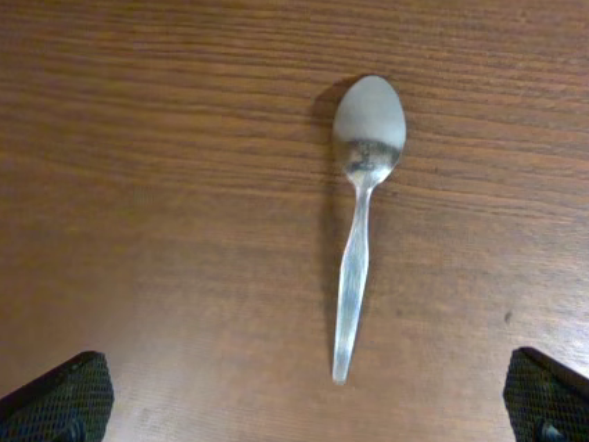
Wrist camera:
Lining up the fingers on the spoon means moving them 0.023 m right and 0.028 m up.
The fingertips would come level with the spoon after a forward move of 0.100 m.
